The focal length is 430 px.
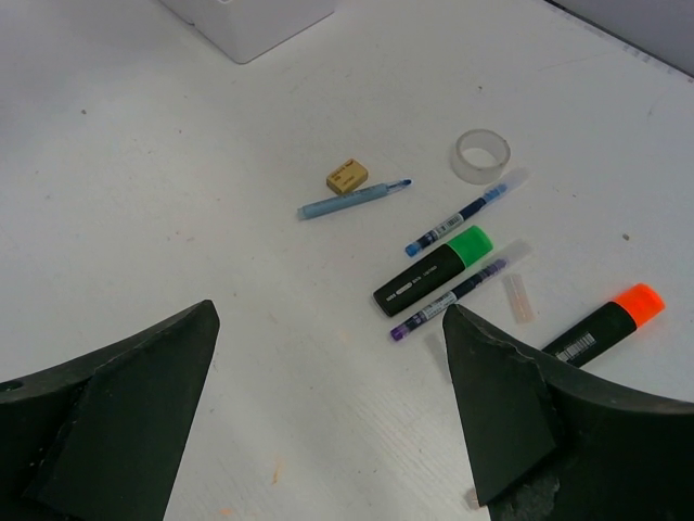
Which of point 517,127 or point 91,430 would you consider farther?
point 517,127

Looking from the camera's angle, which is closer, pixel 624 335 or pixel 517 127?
pixel 624 335

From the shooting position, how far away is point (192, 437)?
29.2 cm

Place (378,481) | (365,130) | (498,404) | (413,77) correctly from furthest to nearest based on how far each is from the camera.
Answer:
(413,77)
(365,130)
(378,481)
(498,404)

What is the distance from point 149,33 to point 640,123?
540 mm

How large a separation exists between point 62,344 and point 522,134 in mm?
444

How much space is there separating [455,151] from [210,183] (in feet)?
0.738

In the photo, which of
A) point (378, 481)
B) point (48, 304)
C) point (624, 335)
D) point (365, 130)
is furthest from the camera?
point (365, 130)

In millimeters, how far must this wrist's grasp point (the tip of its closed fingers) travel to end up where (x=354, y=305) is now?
187

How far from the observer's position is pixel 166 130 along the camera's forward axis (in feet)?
1.365

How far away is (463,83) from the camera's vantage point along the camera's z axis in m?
0.447

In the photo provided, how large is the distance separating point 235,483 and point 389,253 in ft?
0.671

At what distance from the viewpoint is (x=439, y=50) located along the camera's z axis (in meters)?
0.470

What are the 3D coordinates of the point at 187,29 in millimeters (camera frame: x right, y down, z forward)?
(-184, -273, 484)

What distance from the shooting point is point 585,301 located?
338 mm

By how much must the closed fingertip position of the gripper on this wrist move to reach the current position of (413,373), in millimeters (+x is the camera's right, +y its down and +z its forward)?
(55, 62, 163)

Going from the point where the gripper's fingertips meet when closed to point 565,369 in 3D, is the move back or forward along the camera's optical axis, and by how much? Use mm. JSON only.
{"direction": "back", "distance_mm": 59}

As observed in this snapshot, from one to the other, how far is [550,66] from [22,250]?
548 millimetres

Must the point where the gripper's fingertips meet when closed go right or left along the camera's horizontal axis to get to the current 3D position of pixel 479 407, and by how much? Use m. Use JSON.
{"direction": "right", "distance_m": 0.042}

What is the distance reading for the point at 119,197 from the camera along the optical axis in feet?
1.250

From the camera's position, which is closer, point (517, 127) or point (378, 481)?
point (378, 481)

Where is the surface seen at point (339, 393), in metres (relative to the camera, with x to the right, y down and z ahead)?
(-0.005, 0.091, 0.306)

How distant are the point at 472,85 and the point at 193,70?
0.980ft

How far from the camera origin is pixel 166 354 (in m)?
0.109

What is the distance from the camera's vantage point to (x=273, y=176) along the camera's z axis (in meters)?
0.392

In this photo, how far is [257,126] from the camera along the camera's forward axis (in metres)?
0.419

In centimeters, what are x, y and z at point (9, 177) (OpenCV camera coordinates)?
(-31.4, -8.3, 39.0)
